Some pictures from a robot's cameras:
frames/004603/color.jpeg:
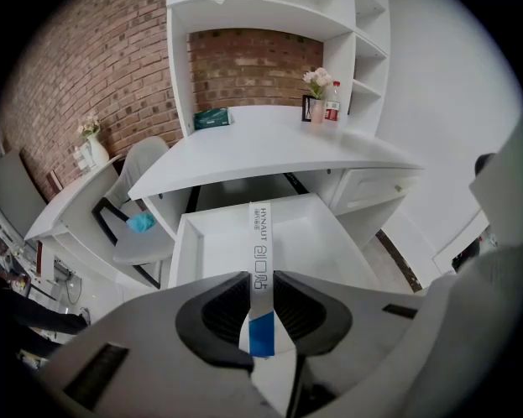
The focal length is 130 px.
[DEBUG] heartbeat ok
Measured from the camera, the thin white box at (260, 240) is 11.0 cm away.
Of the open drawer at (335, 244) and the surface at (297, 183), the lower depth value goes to the open drawer at (335, 244).
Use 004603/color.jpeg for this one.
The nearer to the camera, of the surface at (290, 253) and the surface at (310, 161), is the surface at (310, 161).
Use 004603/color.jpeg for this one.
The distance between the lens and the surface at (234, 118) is 57.3 cm.
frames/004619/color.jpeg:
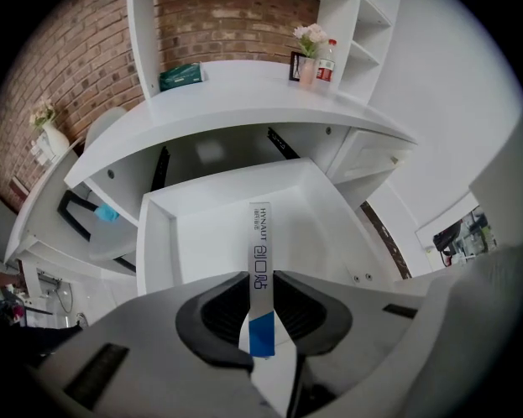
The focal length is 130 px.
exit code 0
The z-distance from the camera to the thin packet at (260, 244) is 10.9 cm.
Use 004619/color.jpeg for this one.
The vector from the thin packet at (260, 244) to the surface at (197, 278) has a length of 16.9 cm.
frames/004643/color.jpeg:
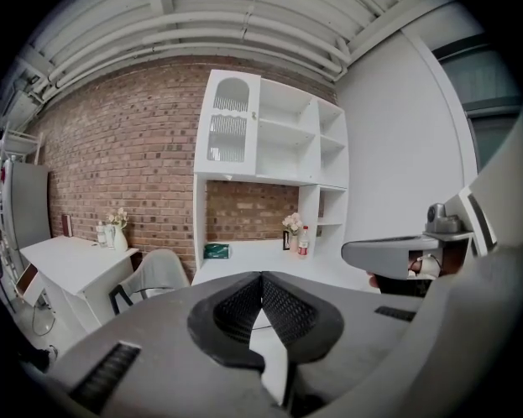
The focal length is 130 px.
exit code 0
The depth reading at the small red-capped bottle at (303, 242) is 80.8 cm.
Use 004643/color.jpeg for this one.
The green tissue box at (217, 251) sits 77.1 cm from the camera.
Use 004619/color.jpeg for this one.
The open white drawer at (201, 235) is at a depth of 23.5 cm.
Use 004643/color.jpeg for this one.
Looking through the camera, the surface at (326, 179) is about 104.1 cm away.
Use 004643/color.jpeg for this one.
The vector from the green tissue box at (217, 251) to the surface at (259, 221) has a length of 40.1 cm.
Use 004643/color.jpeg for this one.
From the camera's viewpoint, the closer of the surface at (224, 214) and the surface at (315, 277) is the surface at (315, 277).
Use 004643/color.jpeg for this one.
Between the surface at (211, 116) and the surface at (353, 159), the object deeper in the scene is the surface at (353, 159).
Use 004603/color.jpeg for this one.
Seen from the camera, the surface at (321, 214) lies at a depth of 30.1 cm.
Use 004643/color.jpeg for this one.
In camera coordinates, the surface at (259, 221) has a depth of 101.4 cm.
